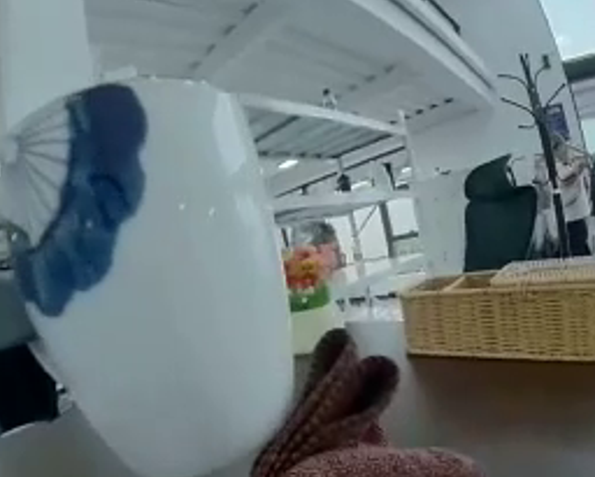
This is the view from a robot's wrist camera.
| estimated depth of the point at [493, 77] | 434 centimetres |
| the point at [84, 119] depth estimate | 7 centimetres |
| lens-to-point at [117, 29] distance | 205 centimetres |
| the point at [68, 166] camera range | 7 centimetres |
| the point at [368, 343] depth (from camera) | 57 centimetres |
| greater camera distance (the point at [277, 459], the point at [491, 182]) | The point at [491, 182] |
| distance from the point at [491, 182] to the point at [68, 166] | 159 centimetres |
